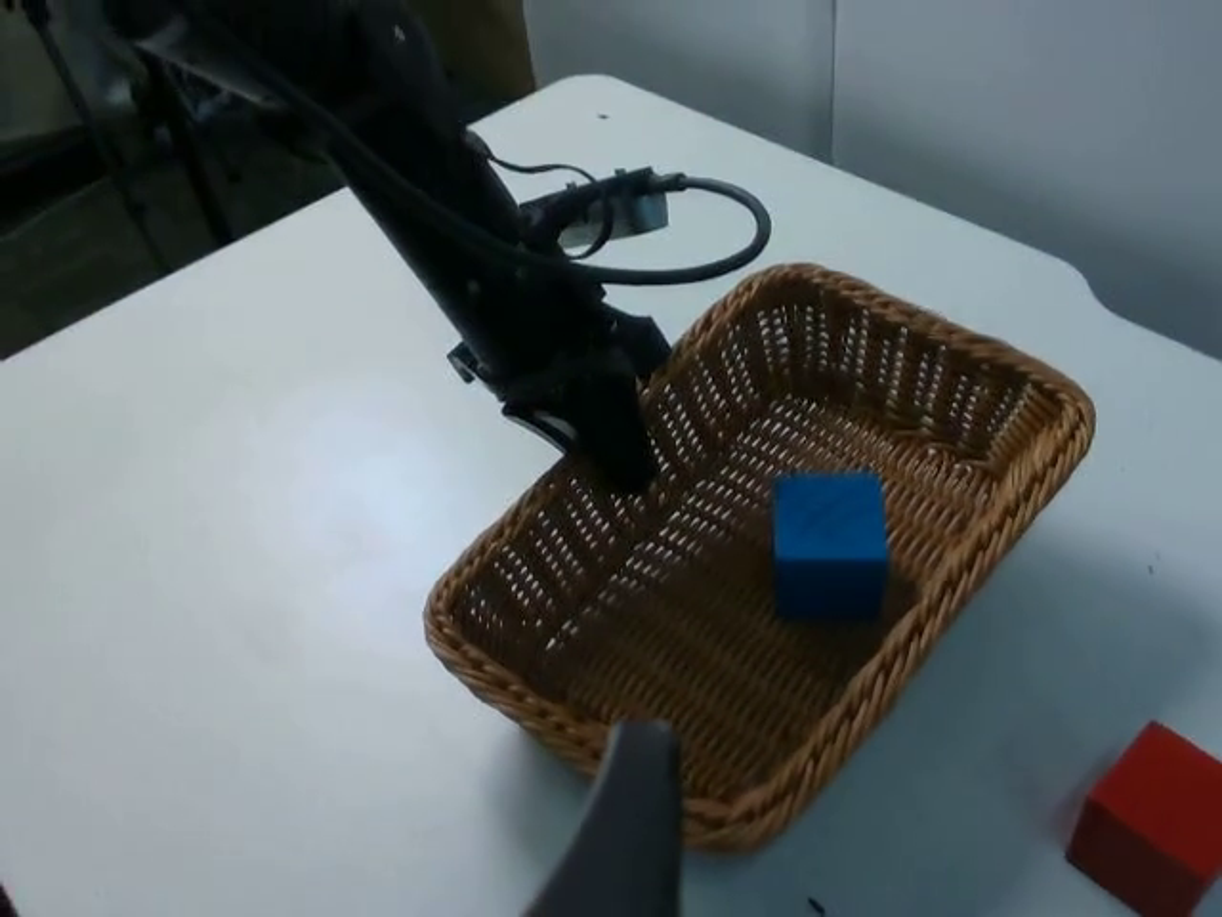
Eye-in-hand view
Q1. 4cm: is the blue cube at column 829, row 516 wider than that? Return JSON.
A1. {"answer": true}

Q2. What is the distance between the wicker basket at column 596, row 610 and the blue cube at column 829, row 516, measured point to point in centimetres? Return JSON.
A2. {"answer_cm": 12.7}

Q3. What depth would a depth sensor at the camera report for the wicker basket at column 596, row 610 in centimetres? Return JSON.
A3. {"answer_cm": 58.6}

